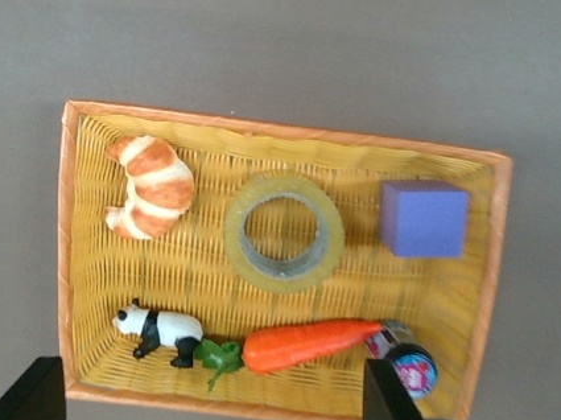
Q1. Does the direction the gripper faces take it within 40 mm of the croissant?
A1. Nope

Q2. The tape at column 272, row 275 sideways from the fingers: how far, in millimetres? Number only. Count right as positive.
A2. 35

Q3. Compute the lateral displacement of the wicker basket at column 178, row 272 from the center of the fingertips. I need it in millimetres. Number only. Count right as positive.
A3. -59

Q4. If we only count the gripper's forward direction, how far is the croissant from the fingertips, in millimetres? Number only.
A4. 304

Q5. How far forward is the wicker basket, measured from the fingertips along where the gripper points, in millimetres? Number only.
A5. 361

